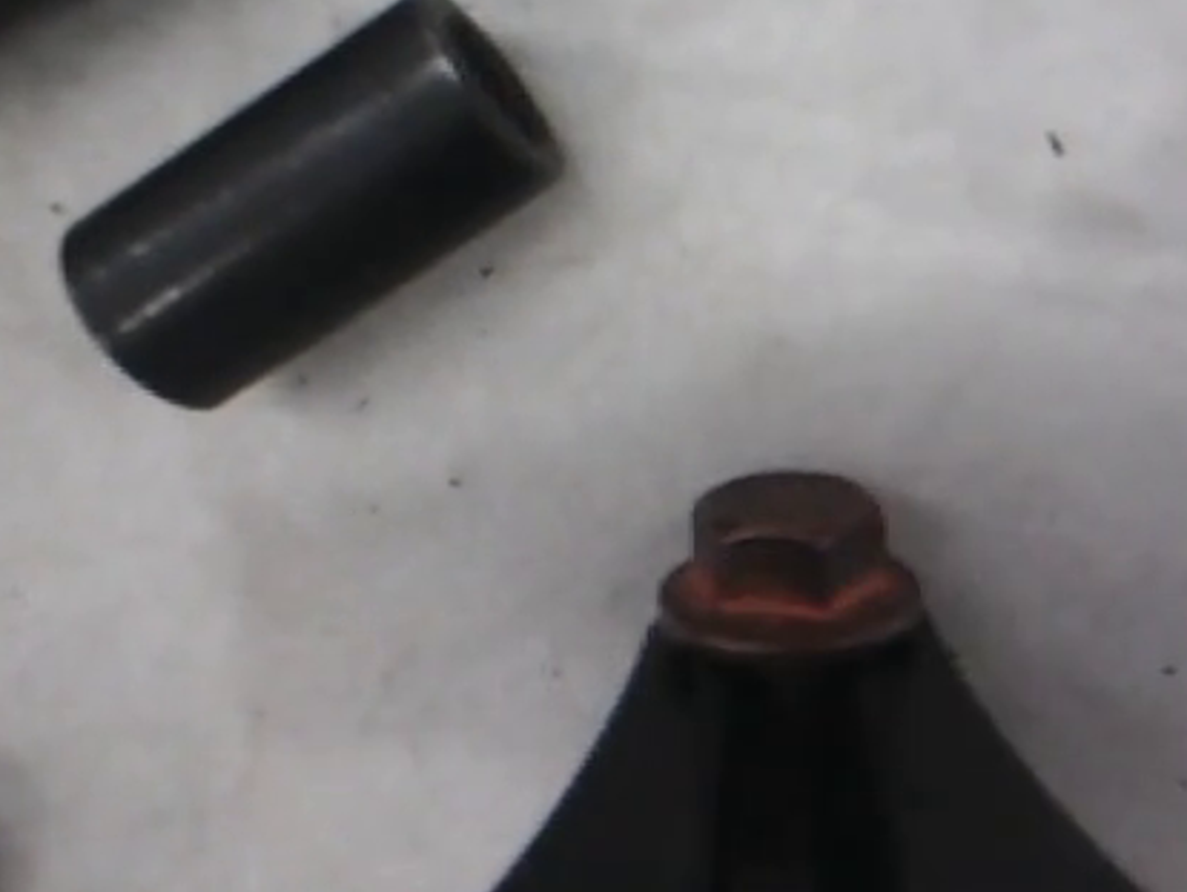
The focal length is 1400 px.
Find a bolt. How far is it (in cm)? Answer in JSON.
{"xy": [787, 577], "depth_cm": 10.2}
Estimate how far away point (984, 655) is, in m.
0.116
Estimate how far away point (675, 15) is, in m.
0.109
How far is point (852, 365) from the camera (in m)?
0.112
